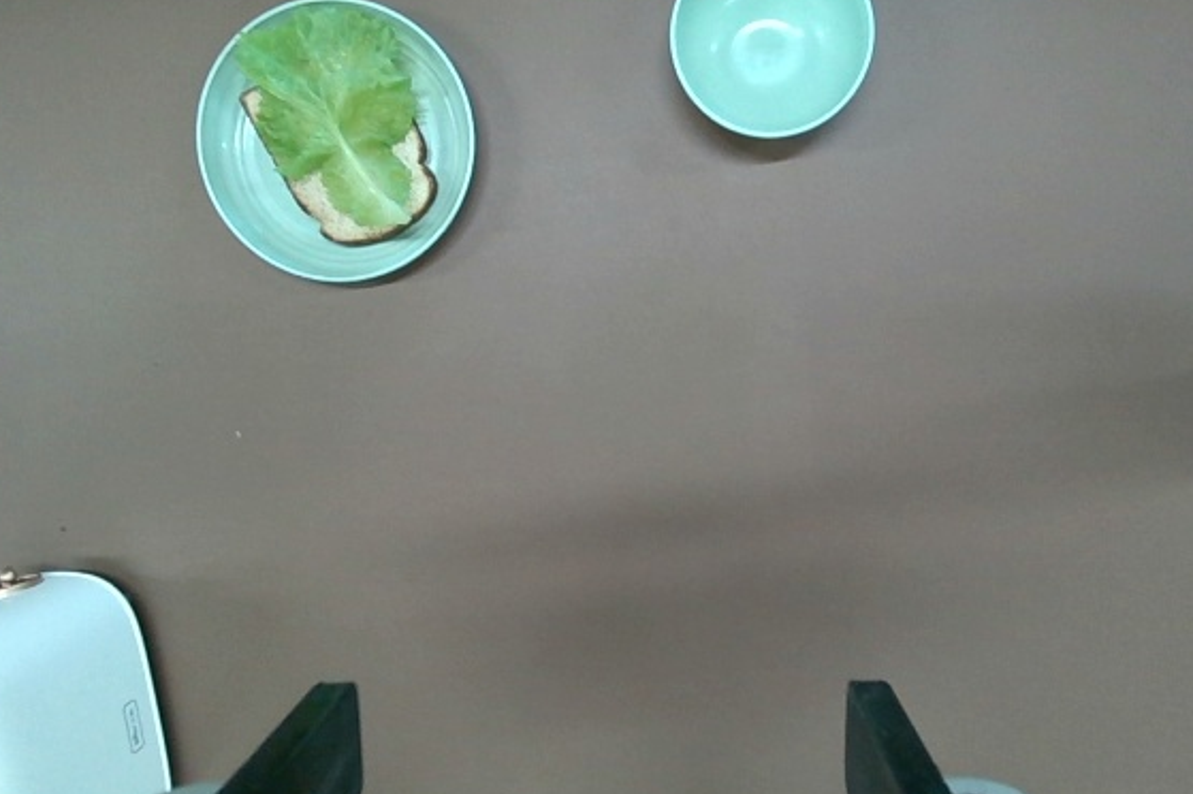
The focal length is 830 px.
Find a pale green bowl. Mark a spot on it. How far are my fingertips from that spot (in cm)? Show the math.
Where the fingertips would meet: pixel (605, 699), depth ≈ 16.4 cm
Pale green bowl: pixel (771, 20), depth ≈ 58.4 cm
Ahead = object depth − fingertip depth = 58.4 − 16.4 = 42.0 cm
Right of the fingertips ≈ 9.1 cm
Down from the fingertips ≈ -32.2 cm
Distance = √(ahead² + right² + down²) = √(42.0² + 9.1² + (-32.2)²) = 53.7 cm
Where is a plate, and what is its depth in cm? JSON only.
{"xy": [246, 186], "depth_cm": 59.8}
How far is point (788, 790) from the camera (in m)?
0.65
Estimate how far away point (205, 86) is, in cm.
58.2
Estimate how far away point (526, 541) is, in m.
0.64
